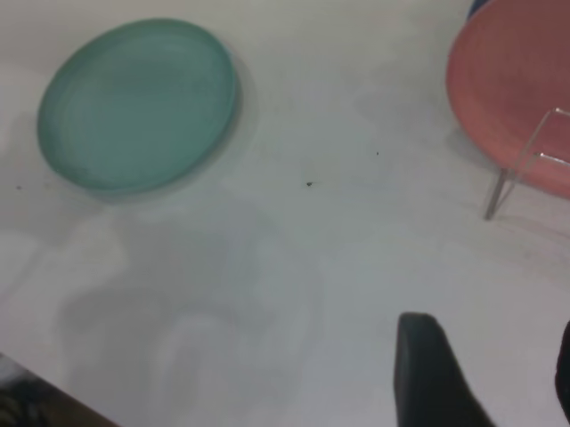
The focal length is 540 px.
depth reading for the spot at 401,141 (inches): 18.5
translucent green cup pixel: No translucent green cup in this image.
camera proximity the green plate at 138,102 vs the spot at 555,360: spot at 555,360
